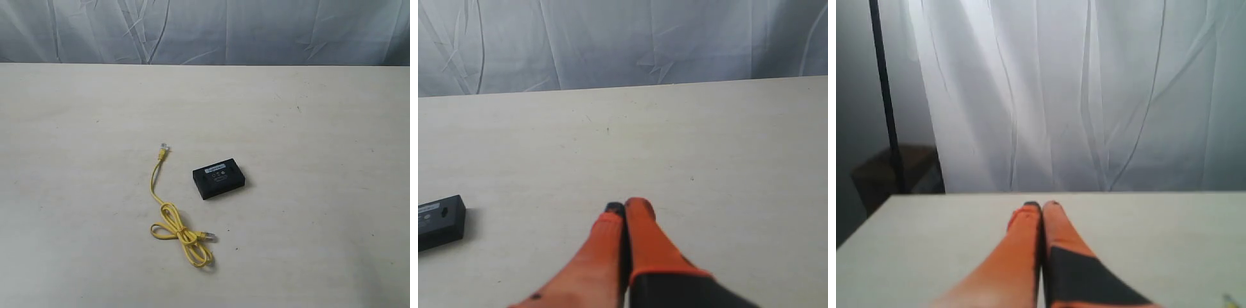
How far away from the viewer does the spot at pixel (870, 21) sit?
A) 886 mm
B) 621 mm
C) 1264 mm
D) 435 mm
A
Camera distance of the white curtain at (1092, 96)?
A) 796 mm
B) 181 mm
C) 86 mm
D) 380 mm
A
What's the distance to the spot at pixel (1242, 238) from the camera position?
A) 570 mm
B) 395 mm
A
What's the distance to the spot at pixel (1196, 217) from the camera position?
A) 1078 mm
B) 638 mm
B
